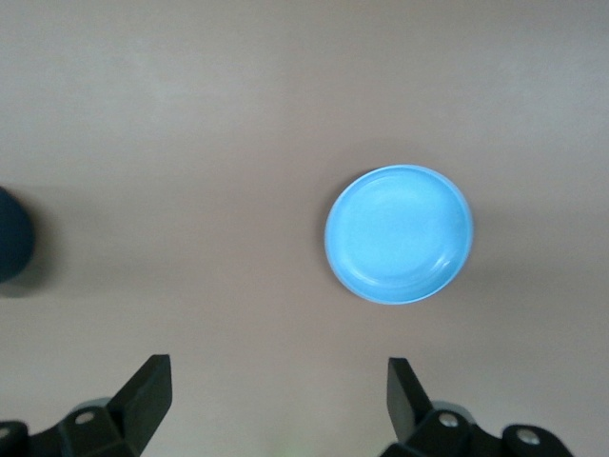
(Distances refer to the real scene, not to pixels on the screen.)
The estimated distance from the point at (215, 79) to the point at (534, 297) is 54.9 cm.
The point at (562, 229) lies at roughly 51.5 cm from the camera.
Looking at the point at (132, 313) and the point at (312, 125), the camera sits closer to the point at (312, 125).
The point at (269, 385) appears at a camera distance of 59.3 cm.
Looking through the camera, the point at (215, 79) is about 48.7 cm away.
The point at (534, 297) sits 54.0 cm from the camera.
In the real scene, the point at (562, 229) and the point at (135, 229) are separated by 61.4 cm, point to point.
